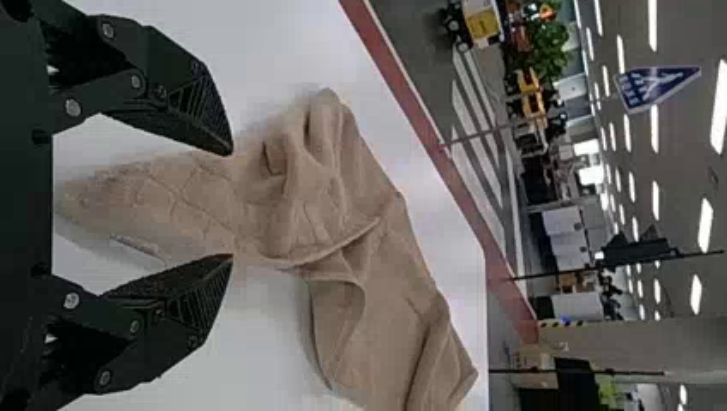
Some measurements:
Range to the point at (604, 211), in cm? About 721.0cm from the camera.
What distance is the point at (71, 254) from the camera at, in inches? About 8.6in.
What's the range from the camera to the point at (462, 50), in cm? Depth: 554.4cm.
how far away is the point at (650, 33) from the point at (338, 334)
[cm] Close to 766.7cm.
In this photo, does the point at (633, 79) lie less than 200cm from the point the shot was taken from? no
